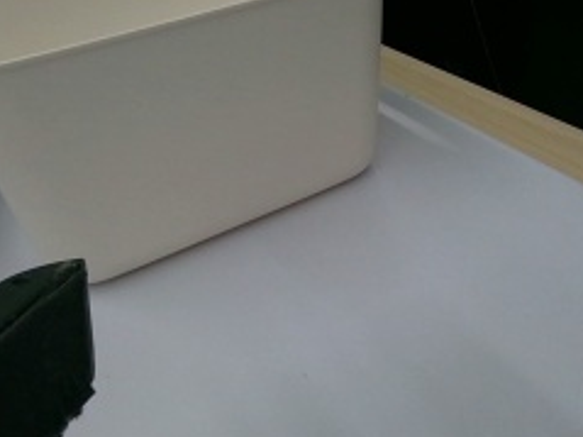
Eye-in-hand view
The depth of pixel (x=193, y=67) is 28 centimeters.
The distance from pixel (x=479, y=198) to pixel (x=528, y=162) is 6 centimeters.
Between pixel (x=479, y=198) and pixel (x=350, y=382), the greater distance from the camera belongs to pixel (x=479, y=198).
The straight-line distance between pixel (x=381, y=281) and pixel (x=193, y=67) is 16 centimeters.
